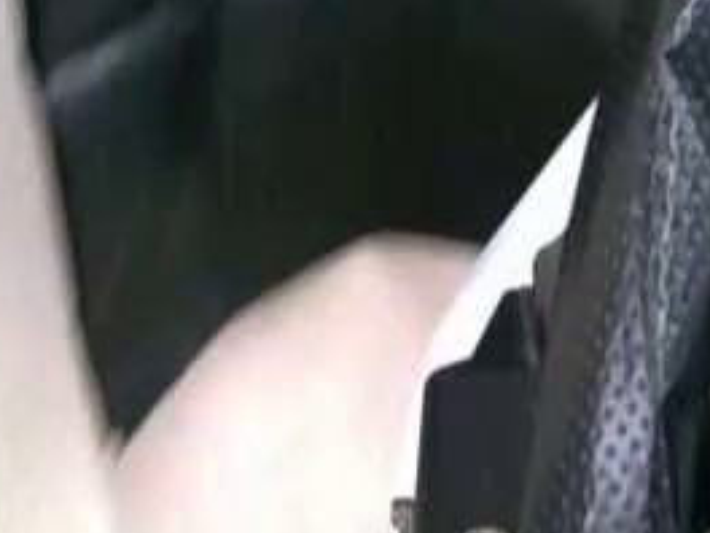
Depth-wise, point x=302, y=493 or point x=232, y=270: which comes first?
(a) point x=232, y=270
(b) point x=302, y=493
a

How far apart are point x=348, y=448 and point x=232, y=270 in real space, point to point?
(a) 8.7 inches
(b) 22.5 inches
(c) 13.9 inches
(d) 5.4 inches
d

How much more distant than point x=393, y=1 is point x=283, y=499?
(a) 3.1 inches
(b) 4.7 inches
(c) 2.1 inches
a

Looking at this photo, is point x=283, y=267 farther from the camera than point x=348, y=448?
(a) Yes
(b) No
b

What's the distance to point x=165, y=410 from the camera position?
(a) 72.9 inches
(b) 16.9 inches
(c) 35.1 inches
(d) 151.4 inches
b

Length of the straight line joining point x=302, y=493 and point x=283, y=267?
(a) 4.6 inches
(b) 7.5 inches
a

